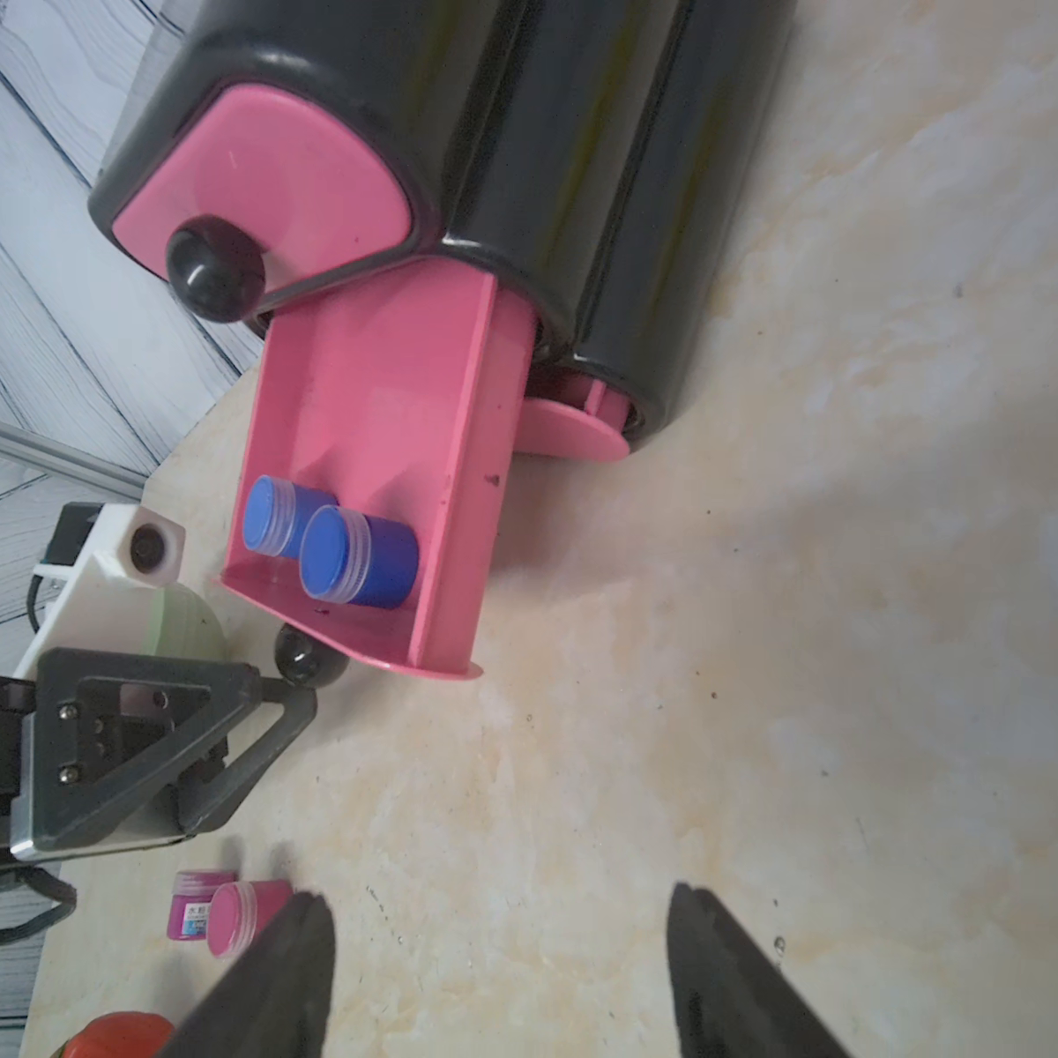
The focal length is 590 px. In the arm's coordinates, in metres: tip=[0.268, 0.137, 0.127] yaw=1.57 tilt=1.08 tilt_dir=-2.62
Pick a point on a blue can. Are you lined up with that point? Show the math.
Blue can: at (357, 548)
Going straight down, the gripper lands at: (773, 871)
Offset right in the image ≈ -0.094 m
Offset up in the image ≈ 0.093 m
Image right, in the arm's axes = (cos(yaw), sin(yaw)) = (cos(1.57), sin(1.57)) = (0.001, 1.000)
Image up, in the arm's axes = (-sin(yaw), cos(yaw)) = (-1.000, 0.001)
Move = offset right × image right + offset up × image up = -0.094 × (0.001, 1.000) + 0.093 × (-1.000, 0.001) = (-0.093, -0.094) m
New position = tip + move = (0.268, 0.137) + (-0.093, -0.094) = (0.175, 0.043) m
Length of the move = √((-0.093)² + (-0.094)²) = 0.132 m
Lined up (within 0.02 m)? 0.132 ≥ 0.02, so no
